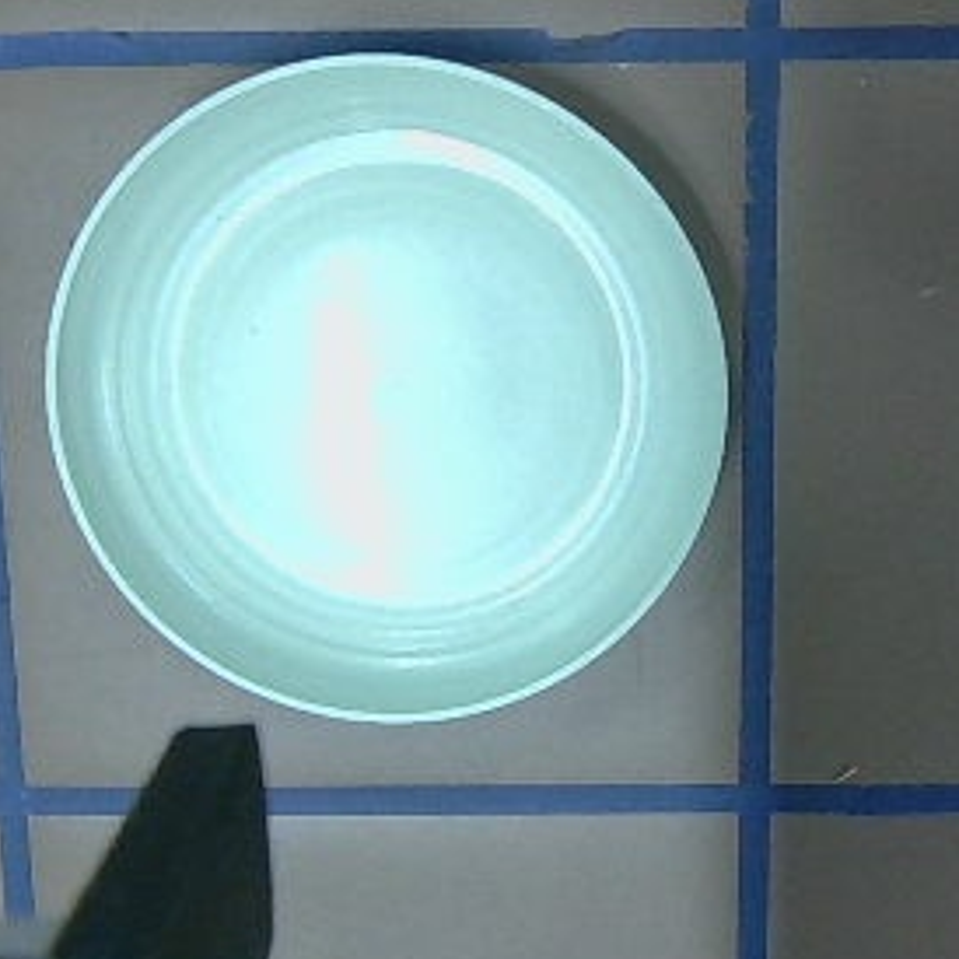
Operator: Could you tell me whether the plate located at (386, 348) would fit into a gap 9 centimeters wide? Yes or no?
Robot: No
